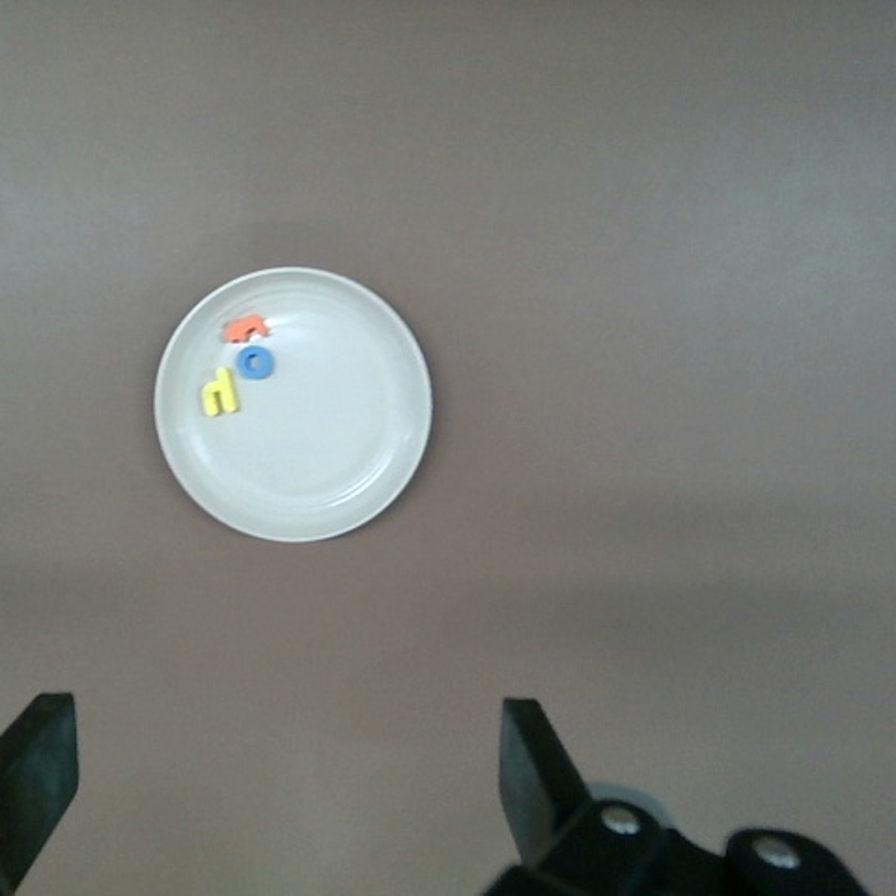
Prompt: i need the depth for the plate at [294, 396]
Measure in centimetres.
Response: Its depth is about 54.0 centimetres.

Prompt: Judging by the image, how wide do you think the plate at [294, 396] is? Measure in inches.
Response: Roughly 7.9 inches.

